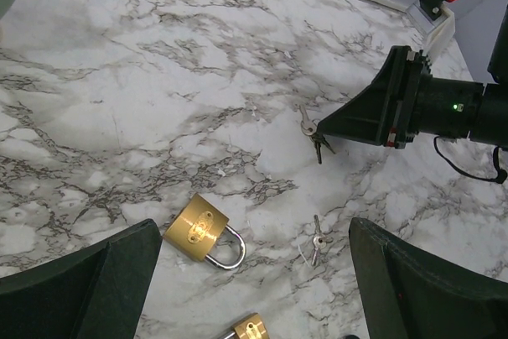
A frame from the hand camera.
### After img = np.fliplr(img), which side of the large brass padlock @ (198, 229) is the lone thin key @ (317, 241) on, left or right?
left

### To keep clear of the lone thin key @ (317, 241), which way should the gripper head, left or right, from the camera's view?
left

